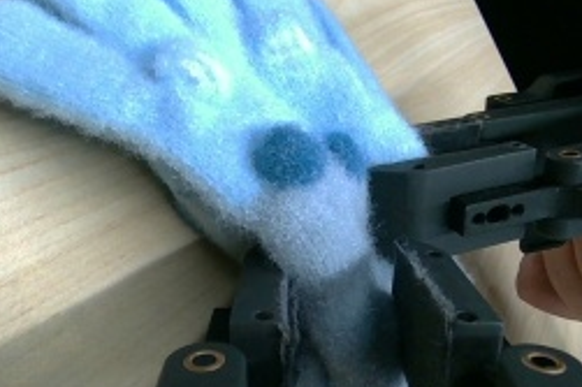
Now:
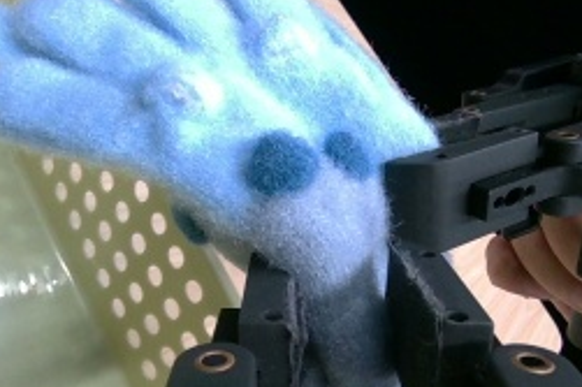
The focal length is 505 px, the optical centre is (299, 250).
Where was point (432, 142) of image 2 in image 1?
moved
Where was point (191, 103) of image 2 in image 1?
moved
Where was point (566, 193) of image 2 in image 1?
moved
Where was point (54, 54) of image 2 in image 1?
moved
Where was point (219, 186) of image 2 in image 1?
moved
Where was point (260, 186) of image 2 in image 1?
moved
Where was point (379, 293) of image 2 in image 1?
moved
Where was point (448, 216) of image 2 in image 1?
moved
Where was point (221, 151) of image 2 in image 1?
moved
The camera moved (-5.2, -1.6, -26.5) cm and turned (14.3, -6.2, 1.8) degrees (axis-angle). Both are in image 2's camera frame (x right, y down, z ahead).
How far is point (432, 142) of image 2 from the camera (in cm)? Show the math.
Match in image 1: it moved, so can't triangulate
Depth by eye ≈ 12.4 cm
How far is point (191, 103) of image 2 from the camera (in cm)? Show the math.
Match in image 1: it moved, so can't triangulate
Depth by eye ≈ 8.6 cm
